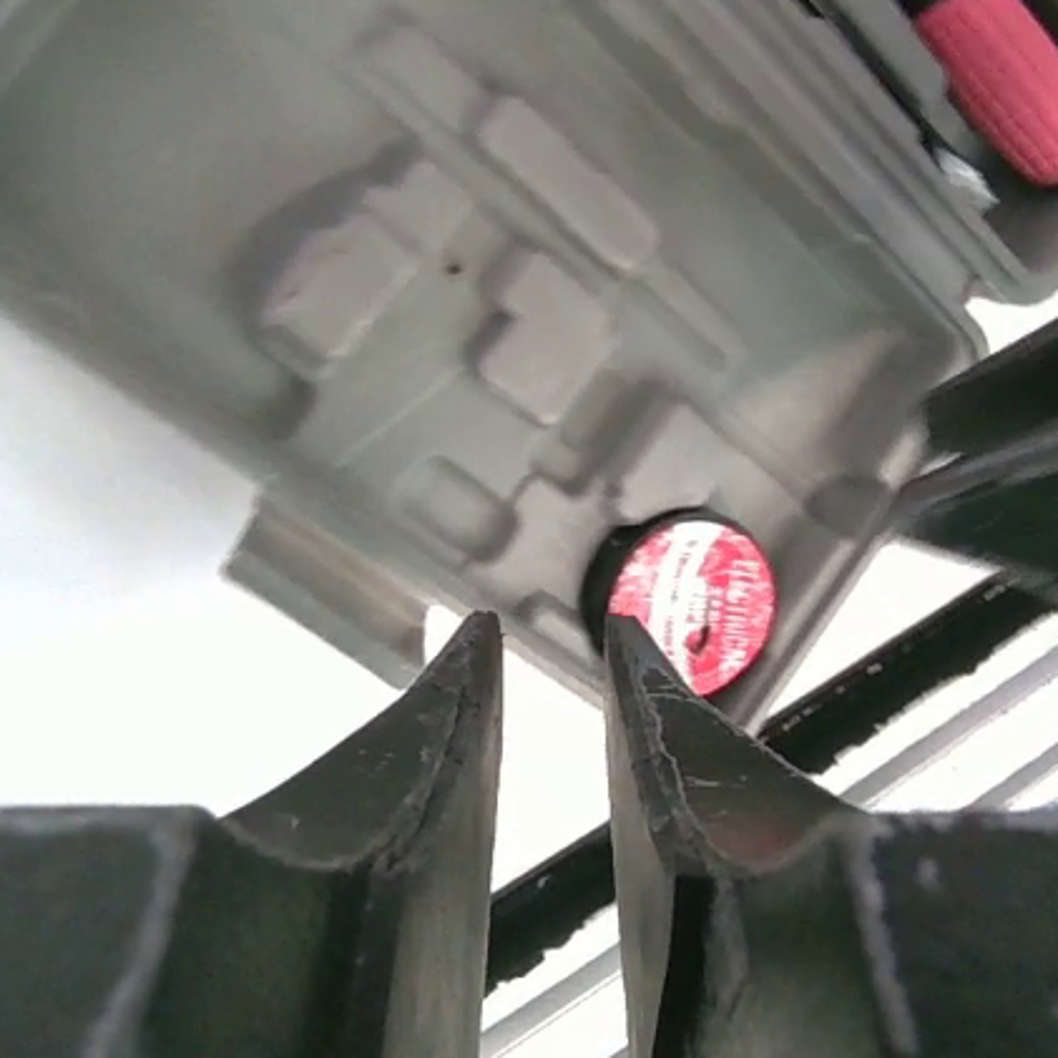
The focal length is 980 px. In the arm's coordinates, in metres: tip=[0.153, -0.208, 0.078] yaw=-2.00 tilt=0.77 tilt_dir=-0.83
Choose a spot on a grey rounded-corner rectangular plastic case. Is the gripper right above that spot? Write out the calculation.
Grey rounded-corner rectangular plastic case: at (526, 239)
Going straight down, the gripper lands at: (460, 563)
Gap right in the image ~ 0.017 m
Gap up in the image ~ 0.064 m
Image right, in the arm's axes = (cos(yaw), sin(yaw)) = (cos(-2.00), sin(-2.00)) = (-0.416, -0.909)
Image up, in the arm's axes = (-sin(yaw), cos(yaw)) = (0.909, -0.416)
Move = gap right * image right + gap up * image up = 0.017 * (-0.416, -0.909) + 0.064 * (0.909, -0.416) = (0.051, -0.042) m
Target = tip + move = (0.153, -0.208) + (0.051, -0.042) = (0.204, -0.250) m
Length of the move = sqrt(0.051**2 + (-0.042)**2) = 0.066 m
Lined up (within 0.02 m)? 0.066 >= 0.02, so no
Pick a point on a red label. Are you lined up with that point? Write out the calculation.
Red label: at (699, 584)
Going straight down, the gripper lands at: (460, 563)
Gap right in the image ~ 0.055 m
Gap up in the image ~ -0.009 m
Image right, in the arm's axes = (cos(yaw), sin(yaw)) = (cos(-2.00), sin(-2.00)) = (-0.416, -0.909)
Image up, in the arm's axes = (-sin(yaw), cos(yaw)) = (0.909, -0.416)
Move = gap right * image right + gap up * image up = 0.055 * (-0.416, -0.909) + (-0.009) * (0.909, -0.416) = (-0.031, -0.046) m
Target = tip + move = (0.153, -0.208) + (-0.031, -0.046) = (0.122, -0.254) m
Length of the move = sqrt((-0.031)**2 + (-0.046)**2) = 0.055 m
Lined up (within 0.02 m)? 0.055 >= 0.02, so no
